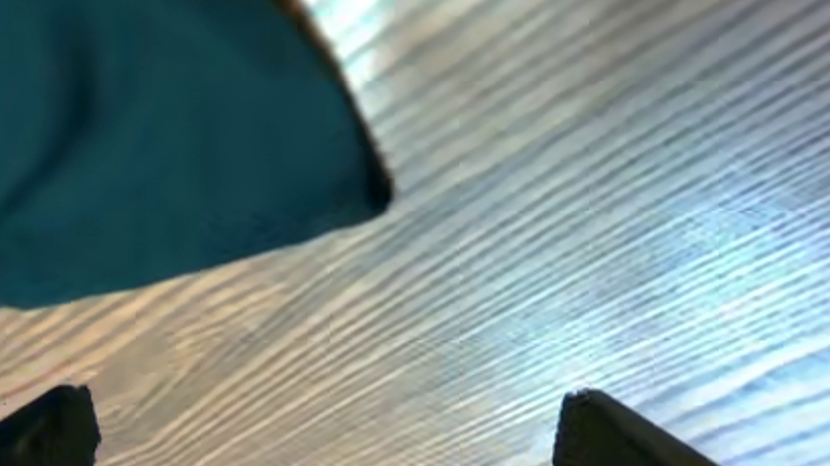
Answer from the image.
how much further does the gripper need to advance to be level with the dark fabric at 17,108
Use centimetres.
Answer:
Approximately 13.4 cm
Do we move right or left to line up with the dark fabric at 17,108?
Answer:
Left
